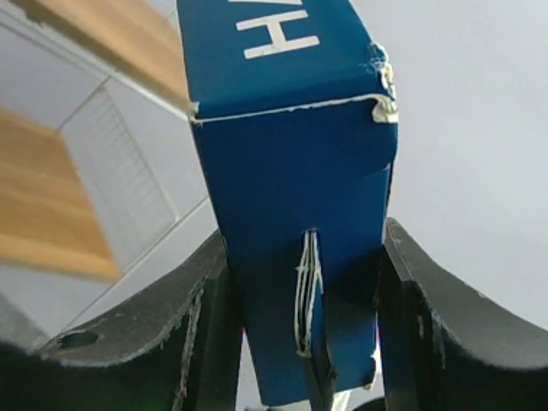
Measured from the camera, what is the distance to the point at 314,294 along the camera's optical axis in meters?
0.121

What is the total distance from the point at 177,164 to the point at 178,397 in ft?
2.202

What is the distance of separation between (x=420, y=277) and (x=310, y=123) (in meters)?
0.034

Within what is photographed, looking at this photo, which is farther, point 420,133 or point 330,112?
point 420,133

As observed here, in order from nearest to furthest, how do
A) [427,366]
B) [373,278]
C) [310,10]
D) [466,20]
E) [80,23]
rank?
[427,366] → [310,10] → [373,278] → [80,23] → [466,20]

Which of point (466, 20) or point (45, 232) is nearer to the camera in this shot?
point (45, 232)

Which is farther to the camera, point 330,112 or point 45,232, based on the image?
point 45,232

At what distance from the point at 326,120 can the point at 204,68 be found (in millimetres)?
23

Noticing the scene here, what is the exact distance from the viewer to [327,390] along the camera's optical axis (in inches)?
5.75

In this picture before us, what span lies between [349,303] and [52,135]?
0.495 m

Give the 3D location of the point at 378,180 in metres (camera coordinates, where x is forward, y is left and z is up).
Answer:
(0.106, -0.020, 0.005)

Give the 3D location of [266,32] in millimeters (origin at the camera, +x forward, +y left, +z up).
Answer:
(102, 1, 32)

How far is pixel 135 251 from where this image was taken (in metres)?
0.503

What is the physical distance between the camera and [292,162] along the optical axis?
0.328 ft

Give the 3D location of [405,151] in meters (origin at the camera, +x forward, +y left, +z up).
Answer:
(0.704, -0.166, 0.069)

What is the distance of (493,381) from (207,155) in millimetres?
61

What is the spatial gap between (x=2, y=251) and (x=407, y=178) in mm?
478

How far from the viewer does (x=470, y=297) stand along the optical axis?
0.092 meters

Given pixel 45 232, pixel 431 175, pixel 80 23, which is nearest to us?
pixel 80 23

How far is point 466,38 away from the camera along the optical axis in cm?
65.8

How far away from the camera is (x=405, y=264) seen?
108mm

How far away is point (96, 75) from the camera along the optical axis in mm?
701

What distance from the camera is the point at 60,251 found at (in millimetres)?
446
